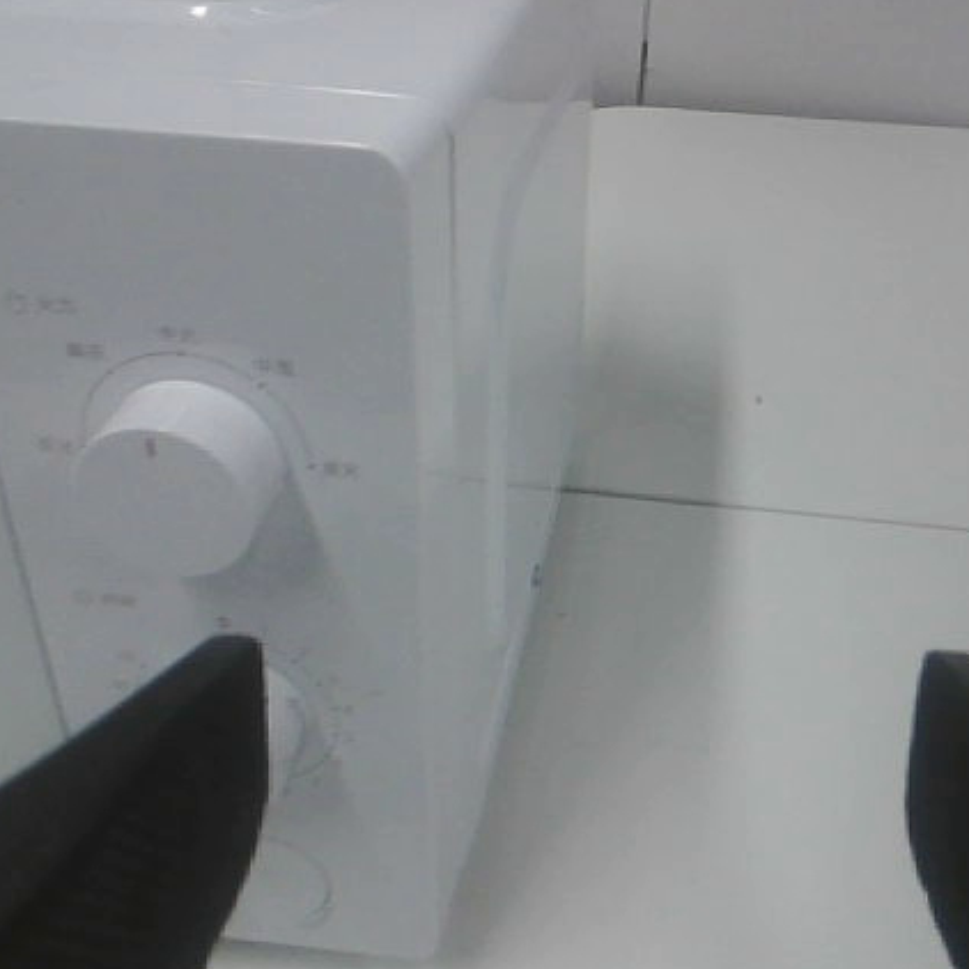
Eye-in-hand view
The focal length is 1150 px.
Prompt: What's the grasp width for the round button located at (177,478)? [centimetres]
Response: 3.5cm

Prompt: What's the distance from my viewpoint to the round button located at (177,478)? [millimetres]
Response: 226mm, roughly.

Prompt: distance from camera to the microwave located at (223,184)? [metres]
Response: The camera is 0.211m from the microwave located at (223,184).

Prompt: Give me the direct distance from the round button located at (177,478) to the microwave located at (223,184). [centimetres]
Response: I'd say 5.8cm.

